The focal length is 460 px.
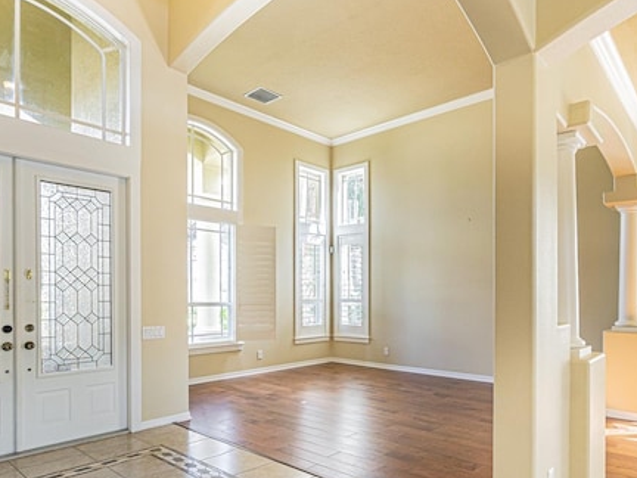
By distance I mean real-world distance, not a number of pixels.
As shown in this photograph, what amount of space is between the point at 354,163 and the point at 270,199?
1.64 metres

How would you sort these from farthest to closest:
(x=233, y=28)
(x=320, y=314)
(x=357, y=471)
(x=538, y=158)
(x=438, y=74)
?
(x=320, y=314)
(x=438, y=74)
(x=233, y=28)
(x=357, y=471)
(x=538, y=158)

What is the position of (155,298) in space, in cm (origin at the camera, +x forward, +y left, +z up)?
(458, 155, -58)

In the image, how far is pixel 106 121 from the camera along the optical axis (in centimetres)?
445

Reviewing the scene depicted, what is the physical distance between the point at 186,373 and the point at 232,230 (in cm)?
248

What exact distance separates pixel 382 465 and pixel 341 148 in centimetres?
568

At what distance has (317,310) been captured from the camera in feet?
25.7

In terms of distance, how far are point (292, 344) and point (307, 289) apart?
92 cm

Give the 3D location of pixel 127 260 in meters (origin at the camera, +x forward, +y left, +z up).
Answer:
(4.43, 1.75, -0.20)

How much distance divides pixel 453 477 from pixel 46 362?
335 centimetres

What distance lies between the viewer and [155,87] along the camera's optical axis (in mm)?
4676

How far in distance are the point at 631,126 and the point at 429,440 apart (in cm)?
383

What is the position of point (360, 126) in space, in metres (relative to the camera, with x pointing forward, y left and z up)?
(7.45, -0.71, 1.85)

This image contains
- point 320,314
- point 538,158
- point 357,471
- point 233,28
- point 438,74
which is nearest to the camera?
point 538,158

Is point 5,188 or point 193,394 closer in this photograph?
point 5,188

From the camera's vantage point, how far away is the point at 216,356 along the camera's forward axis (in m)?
6.46

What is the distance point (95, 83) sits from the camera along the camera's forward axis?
14.6 feet

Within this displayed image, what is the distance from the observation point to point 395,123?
715 cm

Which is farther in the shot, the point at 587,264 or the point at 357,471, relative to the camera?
the point at 587,264

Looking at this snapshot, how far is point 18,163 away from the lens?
12.8 feet

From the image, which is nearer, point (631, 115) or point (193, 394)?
point (631, 115)

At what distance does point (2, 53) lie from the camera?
3922 millimetres

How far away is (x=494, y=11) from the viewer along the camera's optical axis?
220 cm
